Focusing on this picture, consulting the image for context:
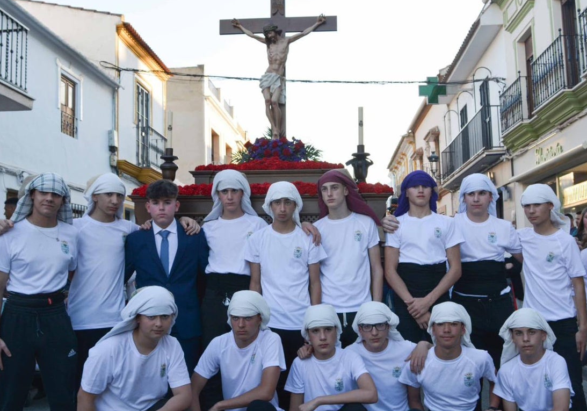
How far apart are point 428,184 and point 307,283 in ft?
3.55

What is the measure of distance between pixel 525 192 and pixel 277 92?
13.8 ft

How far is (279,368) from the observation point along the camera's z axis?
365cm

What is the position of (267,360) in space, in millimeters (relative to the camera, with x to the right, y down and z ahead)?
(-164, 962, 3636)

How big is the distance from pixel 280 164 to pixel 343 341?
2.69 metres

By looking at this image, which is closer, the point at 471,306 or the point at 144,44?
the point at 471,306

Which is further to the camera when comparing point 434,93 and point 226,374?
point 434,93

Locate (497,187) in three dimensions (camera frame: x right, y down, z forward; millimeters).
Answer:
(5599, -487, 16100)

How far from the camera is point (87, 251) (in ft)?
12.6

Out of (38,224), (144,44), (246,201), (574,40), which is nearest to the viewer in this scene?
(38,224)

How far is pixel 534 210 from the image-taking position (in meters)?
4.09

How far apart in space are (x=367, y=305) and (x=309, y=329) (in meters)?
0.40

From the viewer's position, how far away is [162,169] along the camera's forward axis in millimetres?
6623

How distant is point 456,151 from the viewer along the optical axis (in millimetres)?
19697

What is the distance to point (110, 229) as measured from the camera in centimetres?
398

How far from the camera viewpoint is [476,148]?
17.0 metres

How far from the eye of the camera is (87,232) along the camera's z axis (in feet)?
12.8

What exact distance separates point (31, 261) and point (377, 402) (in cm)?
231

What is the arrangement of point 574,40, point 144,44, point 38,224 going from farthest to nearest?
1. point 144,44
2. point 574,40
3. point 38,224

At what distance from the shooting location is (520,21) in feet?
44.0

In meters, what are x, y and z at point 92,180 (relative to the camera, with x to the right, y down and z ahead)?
(-1.44, -0.18, 4.16)

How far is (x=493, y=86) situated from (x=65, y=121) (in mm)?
11092
